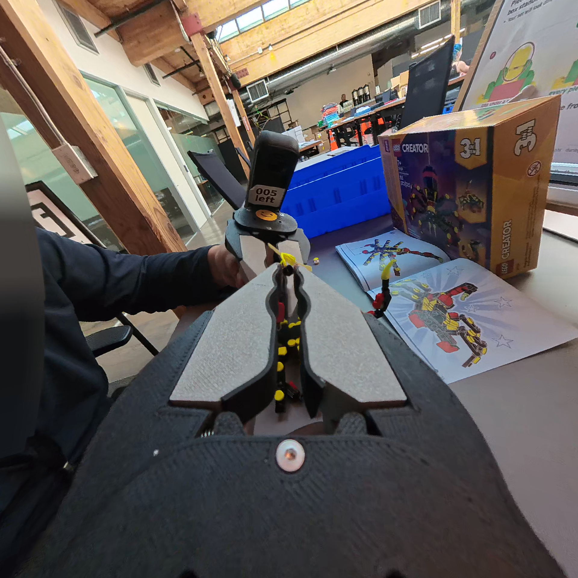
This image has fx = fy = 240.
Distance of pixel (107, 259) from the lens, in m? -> around 0.393 metres
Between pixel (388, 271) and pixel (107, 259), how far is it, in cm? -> around 42.4 centimetres
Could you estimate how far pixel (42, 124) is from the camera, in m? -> around 0.838 metres
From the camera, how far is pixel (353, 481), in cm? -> around 4.6 centimetres
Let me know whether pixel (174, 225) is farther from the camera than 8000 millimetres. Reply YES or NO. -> NO
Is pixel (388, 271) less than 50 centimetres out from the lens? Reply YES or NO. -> YES
